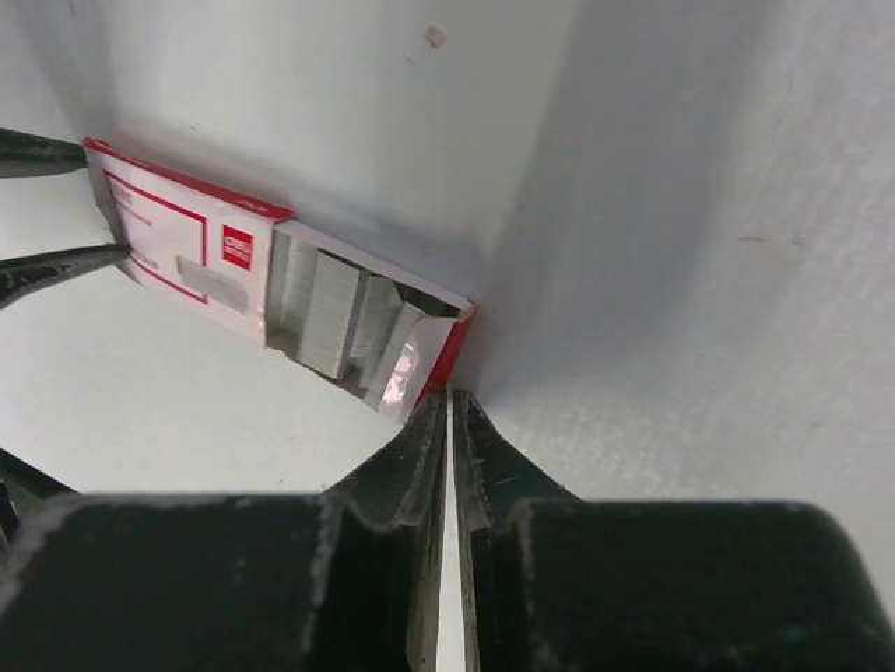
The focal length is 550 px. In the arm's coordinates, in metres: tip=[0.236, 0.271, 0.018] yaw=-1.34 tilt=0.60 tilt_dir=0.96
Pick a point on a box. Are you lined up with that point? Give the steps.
Box: at (381, 332)
Spot straight below the gripper: (449, 401)
Error right in the image ≈ -0.013 m
Error up in the image ≈ 0.022 m
Image right, in the arm's axes = (cos(yaw), sin(yaw)) = (cos(-1.34), sin(-1.34)) = (0.229, -0.973)
Image up, in the arm's axes = (-sin(yaw), cos(yaw)) = (0.973, 0.229)
Move = error right × image right + error up × image up = -0.013 × (0.229, -0.973) + 0.022 × (0.973, 0.229) = (0.018, 0.018) m
New position = tip + move = (0.236, 0.271) + (0.018, 0.018) = (0.254, 0.289) m
Length of the move = √(0.018² + 0.018²) = 0.025 m
Lined up (within 0.02 m)? 0.025 ≥ 0.02, so no
